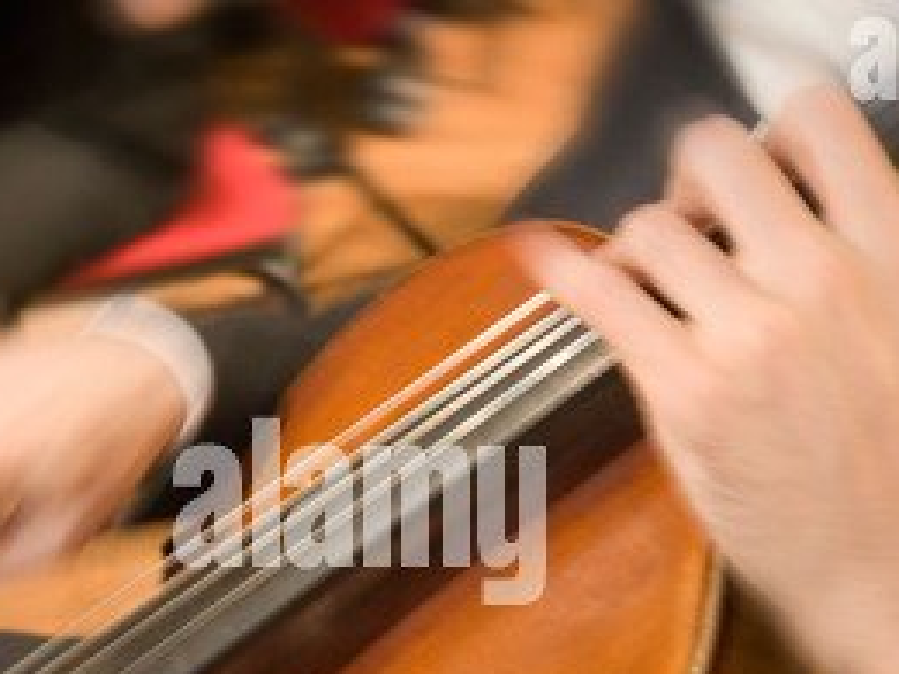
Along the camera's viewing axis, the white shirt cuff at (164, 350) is 122.6cm out.
